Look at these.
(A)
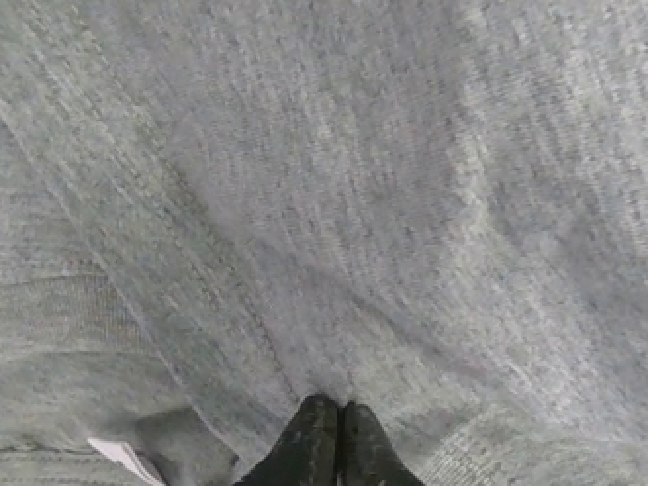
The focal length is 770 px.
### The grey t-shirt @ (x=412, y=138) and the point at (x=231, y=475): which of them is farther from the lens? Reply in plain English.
Of the grey t-shirt @ (x=412, y=138) and the point at (x=231, y=475), the more remote from the camera is the point at (x=231, y=475).

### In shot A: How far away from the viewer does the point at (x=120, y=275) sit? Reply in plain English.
The camera sees the point at (x=120, y=275) at a depth of 16.4 cm.

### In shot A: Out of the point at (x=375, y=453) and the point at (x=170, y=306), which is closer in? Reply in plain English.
Of the point at (x=375, y=453) and the point at (x=170, y=306), the shallower in depth is the point at (x=375, y=453).

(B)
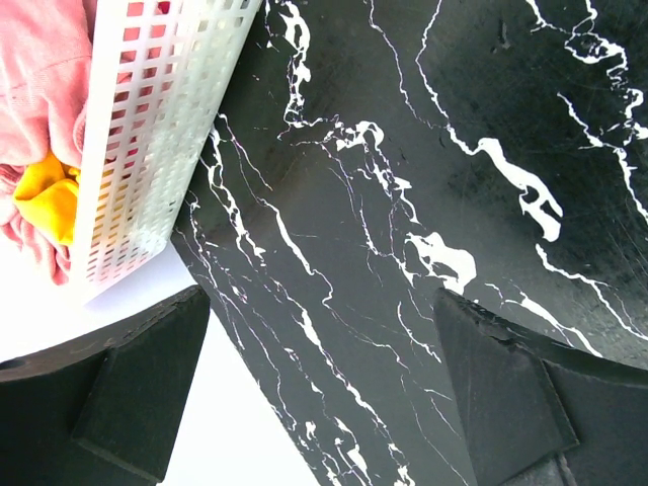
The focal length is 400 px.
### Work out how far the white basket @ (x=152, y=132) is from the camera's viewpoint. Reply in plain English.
The white basket @ (x=152, y=132) is at a depth of 22.1 cm.

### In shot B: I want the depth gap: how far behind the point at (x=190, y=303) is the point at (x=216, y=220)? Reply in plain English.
From the viewpoint, the point at (x=216, y=220) is farther than the point at (x=190, y=303) by approximately 19.1 cm.

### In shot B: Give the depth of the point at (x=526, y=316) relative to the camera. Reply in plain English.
The camera depth at the point at (x=526, y=316) is 18.3 cm.

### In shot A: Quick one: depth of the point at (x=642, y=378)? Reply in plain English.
Seen from the camera, the point at (x=642, y=378) lies at a depth of 13.9 cm.

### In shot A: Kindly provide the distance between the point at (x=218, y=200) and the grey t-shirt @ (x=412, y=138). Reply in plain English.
A string stretched from the point at (x=218, y=200) to the grey t-shirt @ (x=412, y=138) would measure 4.4 cm.

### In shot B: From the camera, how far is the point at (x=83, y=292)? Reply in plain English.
The camera sees the point at (x=83, y=292) at a depth of 30.0 cm.

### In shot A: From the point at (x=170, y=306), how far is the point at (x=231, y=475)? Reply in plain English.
In the real scene, the point at (x=170, y=306) and the point at (x=231, y=475) are separated by 4.8 cm, point to point.

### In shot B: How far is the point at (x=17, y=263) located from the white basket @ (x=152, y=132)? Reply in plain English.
A straight line from the point at (x=17, y=263) to the white basket @ (x=152, y=132) would be 24.3 cm long.

